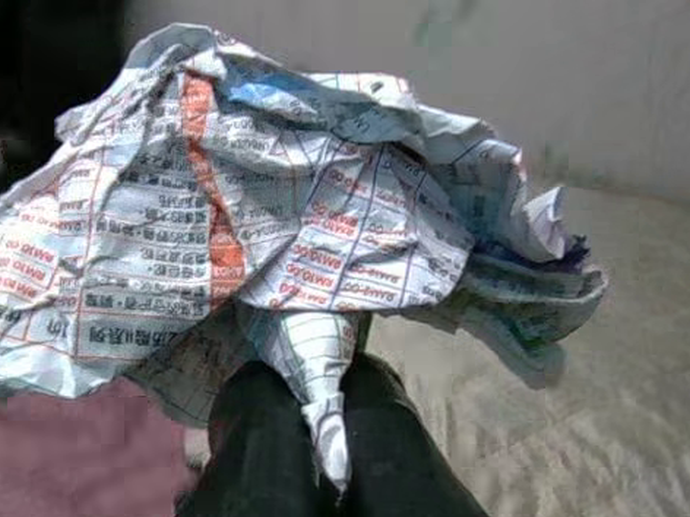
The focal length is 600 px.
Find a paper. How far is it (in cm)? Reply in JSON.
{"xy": [230, 181], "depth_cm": 10.1}
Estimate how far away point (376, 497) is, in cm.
6.2
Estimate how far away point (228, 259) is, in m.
0.096
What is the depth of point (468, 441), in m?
0.605
